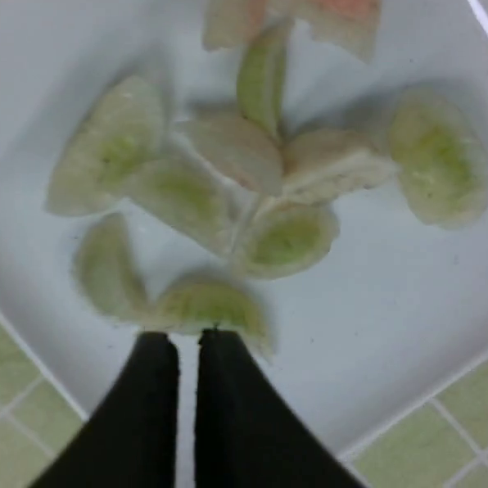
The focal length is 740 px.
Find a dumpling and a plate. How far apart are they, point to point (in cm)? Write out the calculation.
Dumpling: at (118, 138), depth ≈ 27.9 cm
Plate: at (74, 14), depth ≈ 28.5 cm
Offset in the image plane ≈ 5.1 cm
Depth offset = 28.5 − 27.9 = 0.6 cm
Total distance = √(offset in the image plane² + depth offset²) = √(5.1² + 0.6²) = 5.1 cm
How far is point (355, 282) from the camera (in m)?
0.31
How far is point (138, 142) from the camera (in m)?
0.28
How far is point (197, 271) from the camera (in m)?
0.31
